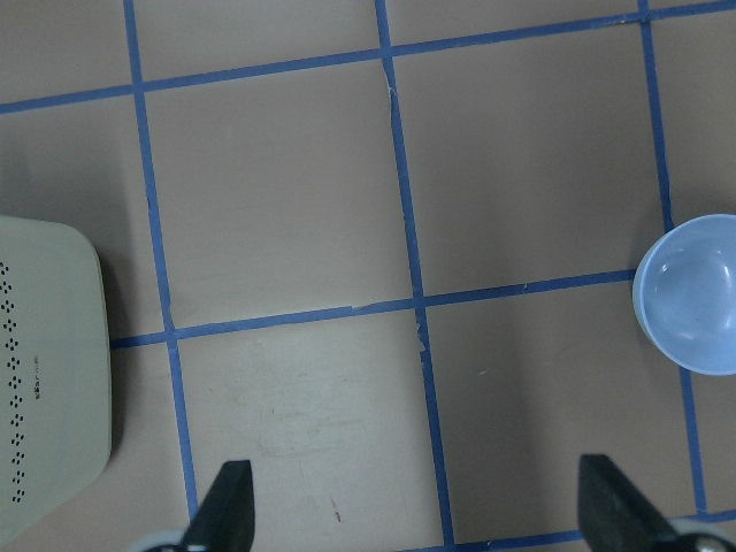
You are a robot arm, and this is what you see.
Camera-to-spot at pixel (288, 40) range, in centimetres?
50.4 centimeters.
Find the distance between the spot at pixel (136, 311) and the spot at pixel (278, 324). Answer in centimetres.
13.8 centimeters.
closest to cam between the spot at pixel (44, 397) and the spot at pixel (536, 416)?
The spot at pixel (44, 397).
